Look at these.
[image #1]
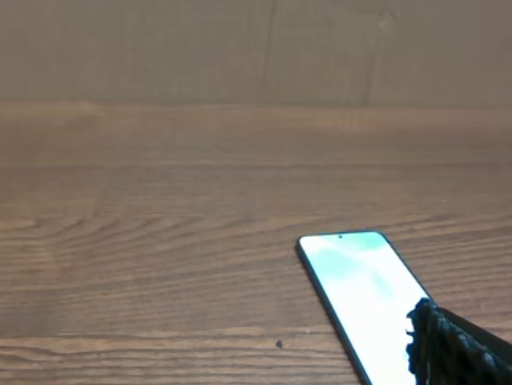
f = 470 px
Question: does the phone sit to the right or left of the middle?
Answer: right

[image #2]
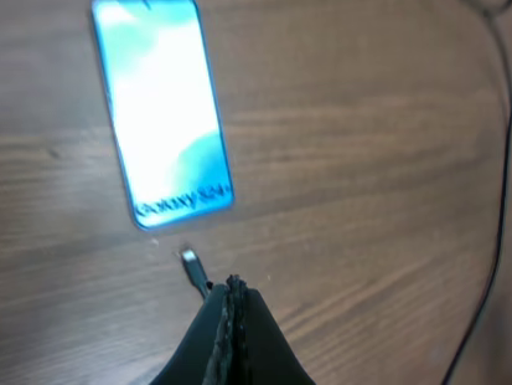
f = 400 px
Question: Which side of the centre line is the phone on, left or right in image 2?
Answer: left

